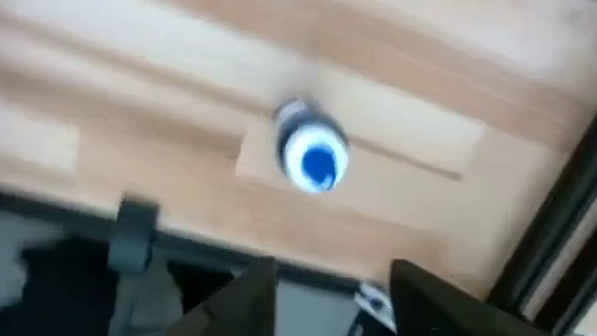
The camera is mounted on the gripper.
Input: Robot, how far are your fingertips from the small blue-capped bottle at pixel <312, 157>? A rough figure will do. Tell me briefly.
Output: Straight-line range from the fingertips to the small blue-capped bottle at pixel <312, 157>: 3in.
